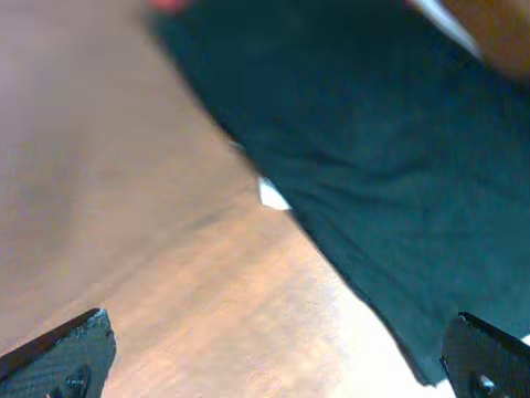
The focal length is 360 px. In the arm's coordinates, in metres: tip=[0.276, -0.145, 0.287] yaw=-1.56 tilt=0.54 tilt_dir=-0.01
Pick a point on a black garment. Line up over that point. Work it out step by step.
Black garment: pixel (427, 159)
Where the gripper would land: (274, 261)
Offset right in the image ≈ 0.170 m
Offset up in the image ≈ 0.113 m
Image right, in the arm's axes = (cos(yaw), sin(yaw)) = (cos(-1.56), sin(-1.56)) = (0.011, -1.000)
Image up, in the arm's axes = (-sin(yaw), cos(yaw)) = (1.000, 0.011)
Move = offset right * image right + offset up * image up = 0.170 * (0.011, -1.000) + 0.113 * (1.000, 0.011) = (0.115, -0.169) m
Target = tip + move = (0.276, -0.145) + (0.115, -0.169) = (0.391, -0.314) m
Length of the move = sqrt(0.115^2 + (-0.169)^2) = 0.204 m
Lined up before the move (within 0.02 m)? 0.204 >= 0.02, so no
